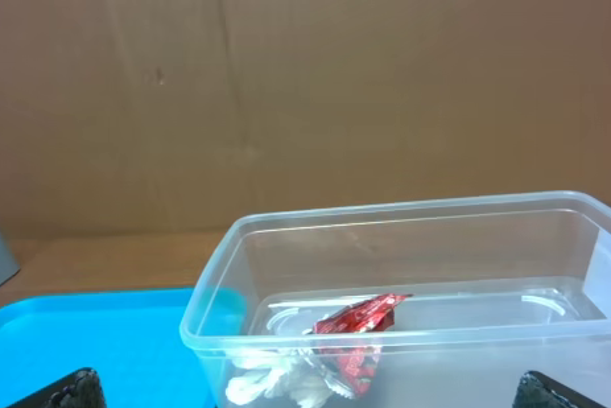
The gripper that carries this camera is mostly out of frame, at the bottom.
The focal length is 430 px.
the red wrapper at (367, 316) lateral displacement from the gripper axis (centimetres; use signs: + is right): 4.7
forward gap from the fingertips along the approach axis to the red wrapper at (367, 316) (centimetres): 21.4
